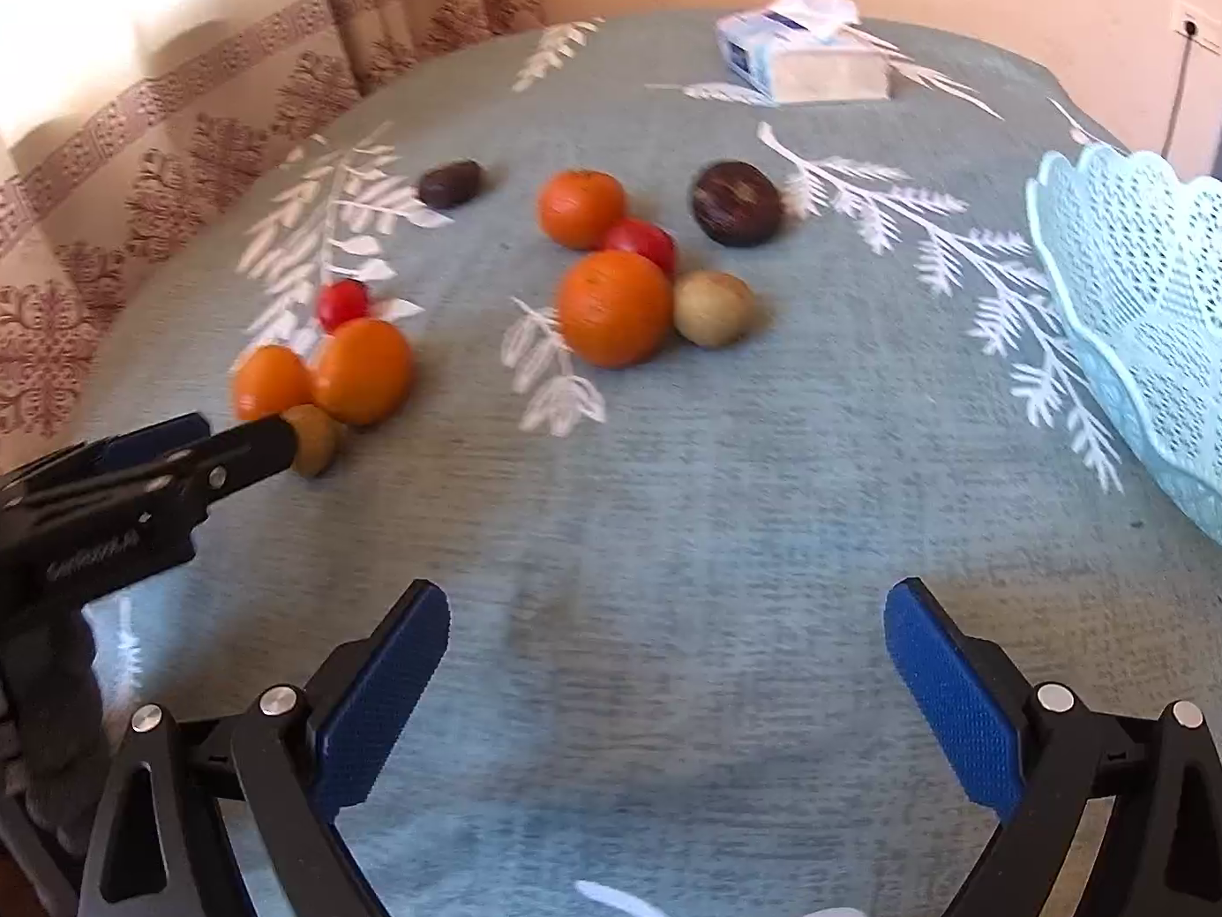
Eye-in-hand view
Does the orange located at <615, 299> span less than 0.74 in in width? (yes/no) No
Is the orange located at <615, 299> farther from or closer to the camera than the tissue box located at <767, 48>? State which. closer
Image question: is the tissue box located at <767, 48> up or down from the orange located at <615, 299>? up
